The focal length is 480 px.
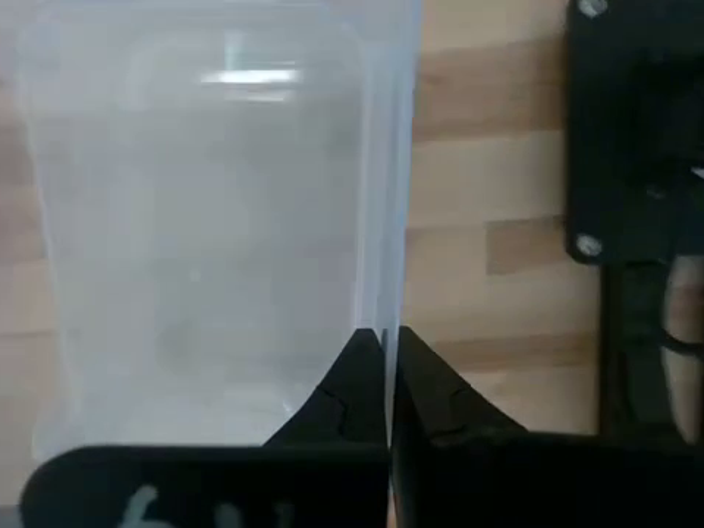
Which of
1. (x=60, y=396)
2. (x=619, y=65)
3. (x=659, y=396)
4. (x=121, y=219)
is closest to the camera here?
(x=619, y=65)

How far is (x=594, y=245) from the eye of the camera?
0.751ft

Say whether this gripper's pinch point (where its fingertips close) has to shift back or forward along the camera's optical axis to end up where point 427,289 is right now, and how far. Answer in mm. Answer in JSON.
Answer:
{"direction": "forward", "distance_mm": 162}

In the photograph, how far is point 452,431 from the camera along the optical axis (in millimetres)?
62

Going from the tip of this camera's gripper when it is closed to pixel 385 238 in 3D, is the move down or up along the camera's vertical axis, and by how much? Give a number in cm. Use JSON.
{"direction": "up", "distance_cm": 3.4}

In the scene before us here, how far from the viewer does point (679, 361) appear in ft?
0.858

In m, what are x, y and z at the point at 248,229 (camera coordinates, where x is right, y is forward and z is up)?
(-0.058, 0.265, 0.019)

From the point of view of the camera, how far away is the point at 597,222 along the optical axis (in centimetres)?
22.7

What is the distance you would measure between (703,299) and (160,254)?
0.288 meters

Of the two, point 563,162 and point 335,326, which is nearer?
point 563,162

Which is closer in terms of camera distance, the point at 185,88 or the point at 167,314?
the point at 185,88

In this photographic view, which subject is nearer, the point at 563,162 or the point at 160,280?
the point at 563,162

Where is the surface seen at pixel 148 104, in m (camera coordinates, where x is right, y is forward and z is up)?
(-0.110, 0.252, 0.086)

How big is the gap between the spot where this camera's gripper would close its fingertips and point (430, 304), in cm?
16.9

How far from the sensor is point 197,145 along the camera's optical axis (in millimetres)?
255

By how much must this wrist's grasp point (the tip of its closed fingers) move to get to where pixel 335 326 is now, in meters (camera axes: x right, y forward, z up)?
(-0.014, 0.168, -0.017)

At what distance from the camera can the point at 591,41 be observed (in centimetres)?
21.1

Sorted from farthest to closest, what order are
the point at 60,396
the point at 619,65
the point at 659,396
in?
the point at 60,396 > the point at 659,396 > the point at 619,65

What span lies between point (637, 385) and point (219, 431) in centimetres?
23.6

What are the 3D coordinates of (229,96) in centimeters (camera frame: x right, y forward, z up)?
(-6.5, 24.8, 8.9)

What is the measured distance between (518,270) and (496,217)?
32 mm

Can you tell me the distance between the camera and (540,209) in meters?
0.258

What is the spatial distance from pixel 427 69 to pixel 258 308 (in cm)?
15.9

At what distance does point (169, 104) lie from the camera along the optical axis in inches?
9.87

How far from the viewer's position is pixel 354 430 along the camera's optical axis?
0.064 metres

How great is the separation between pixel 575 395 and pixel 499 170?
0.137 metres

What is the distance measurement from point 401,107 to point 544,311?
0.136m
